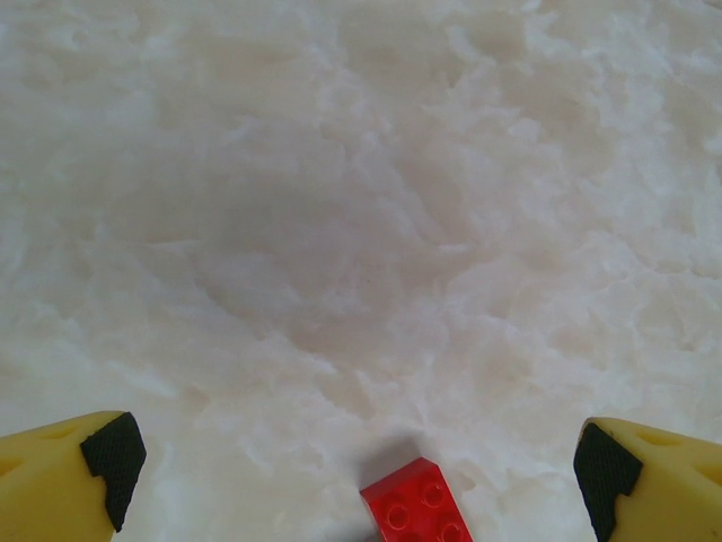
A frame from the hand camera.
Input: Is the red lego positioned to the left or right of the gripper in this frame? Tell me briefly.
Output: The red lego lies to the gripper's right.
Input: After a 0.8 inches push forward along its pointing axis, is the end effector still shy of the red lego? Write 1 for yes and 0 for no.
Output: 1
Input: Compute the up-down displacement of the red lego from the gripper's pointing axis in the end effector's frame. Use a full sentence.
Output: Seen from the wrist camera, the red lego sits off the gripper axis vertically, at 3.3 inches down.
